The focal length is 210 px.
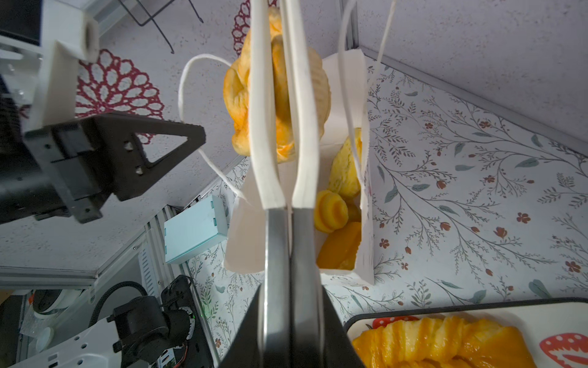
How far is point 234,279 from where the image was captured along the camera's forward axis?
45.6 cm

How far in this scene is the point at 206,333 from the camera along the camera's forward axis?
0.428 m

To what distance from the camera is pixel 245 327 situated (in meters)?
0.067

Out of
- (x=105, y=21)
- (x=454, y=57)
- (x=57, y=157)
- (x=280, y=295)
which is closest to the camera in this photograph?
(x=280, y=295)

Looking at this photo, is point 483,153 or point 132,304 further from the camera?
point 483,153

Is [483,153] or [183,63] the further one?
[183,63]

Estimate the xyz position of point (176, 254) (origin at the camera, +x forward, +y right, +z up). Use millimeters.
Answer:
(485, -272, -166)

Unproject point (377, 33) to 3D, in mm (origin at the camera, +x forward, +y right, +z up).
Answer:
(553, 230, 368)

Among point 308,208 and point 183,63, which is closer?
point 308,208

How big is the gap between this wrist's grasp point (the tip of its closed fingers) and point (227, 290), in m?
0.424

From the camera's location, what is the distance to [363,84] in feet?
0.767

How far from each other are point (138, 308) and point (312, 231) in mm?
436

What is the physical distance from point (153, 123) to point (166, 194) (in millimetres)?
497

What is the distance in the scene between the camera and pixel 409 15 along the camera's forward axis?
1.501 ft

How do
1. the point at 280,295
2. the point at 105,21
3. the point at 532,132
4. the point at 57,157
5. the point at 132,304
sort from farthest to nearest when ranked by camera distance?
the point at 532,132 → the point at 132,304 → the point at 105,21 → the point at 57,157 → the point at 280,295

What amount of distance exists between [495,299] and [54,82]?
0.545m

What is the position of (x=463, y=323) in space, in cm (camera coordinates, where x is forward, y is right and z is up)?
(28.0, 23.4, -18.4)

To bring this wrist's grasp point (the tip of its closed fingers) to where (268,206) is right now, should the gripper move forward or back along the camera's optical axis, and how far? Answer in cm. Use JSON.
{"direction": "back", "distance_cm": 2.9}

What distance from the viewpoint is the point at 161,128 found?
0.605 ft

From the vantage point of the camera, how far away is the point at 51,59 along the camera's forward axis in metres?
0.138

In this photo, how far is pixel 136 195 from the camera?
0.183m

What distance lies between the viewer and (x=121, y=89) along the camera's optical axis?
0.400 m

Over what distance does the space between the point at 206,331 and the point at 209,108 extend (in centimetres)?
47.8

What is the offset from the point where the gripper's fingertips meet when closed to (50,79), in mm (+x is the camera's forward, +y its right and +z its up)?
(45, -163, 113)

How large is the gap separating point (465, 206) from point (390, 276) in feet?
0.580

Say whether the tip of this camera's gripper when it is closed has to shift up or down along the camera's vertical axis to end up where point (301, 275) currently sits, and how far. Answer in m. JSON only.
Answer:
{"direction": "up", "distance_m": 0.023}

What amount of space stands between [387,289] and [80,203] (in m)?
0.410
